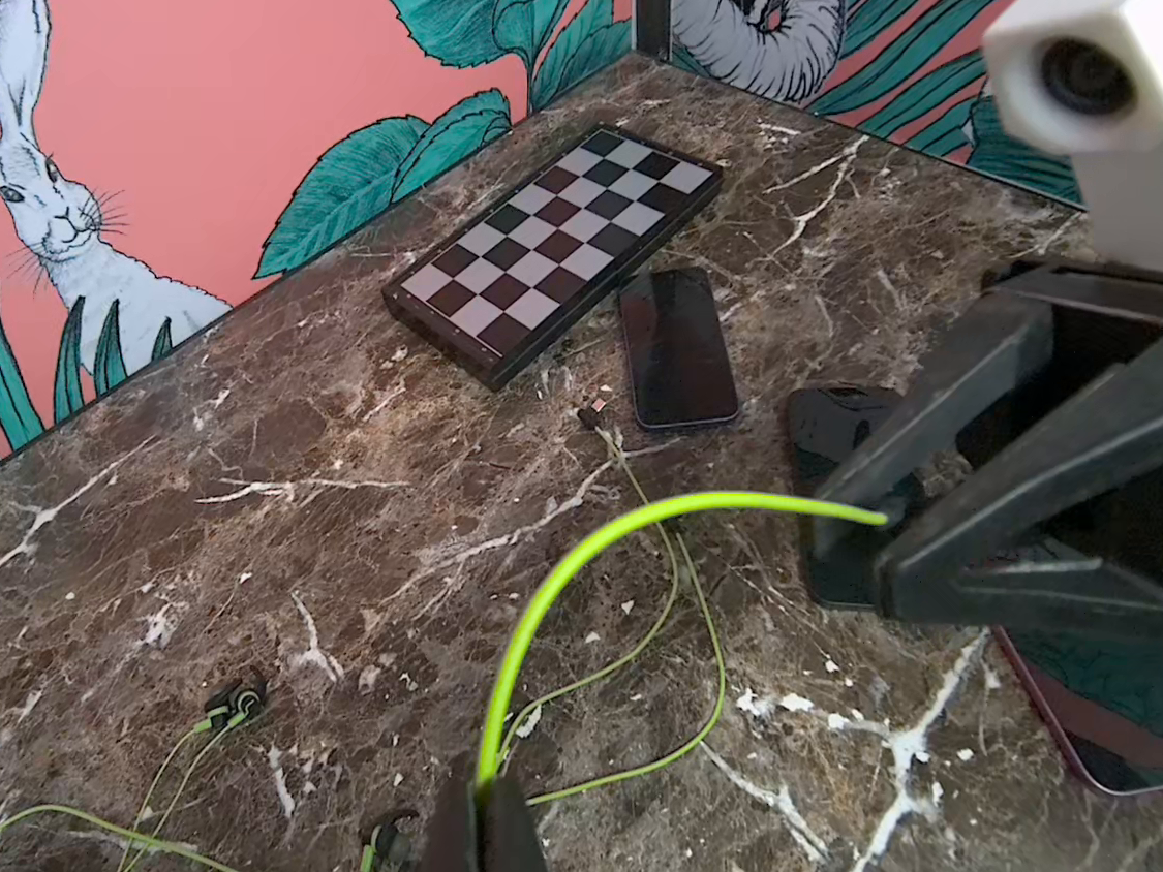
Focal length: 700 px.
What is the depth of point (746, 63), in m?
0.789
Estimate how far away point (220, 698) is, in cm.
42.1
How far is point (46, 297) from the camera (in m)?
0.595
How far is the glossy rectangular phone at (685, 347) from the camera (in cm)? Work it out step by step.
Real size ≈ 7.2 cm
Endpoints: (627, 357), (725, 341)
Size in pixels = √((725 - 627)² + (357 - 341)²) = 99 px
Depth = focal length · real size / size in pixels = 700 · 7.2 / 99 = 50.9 cm
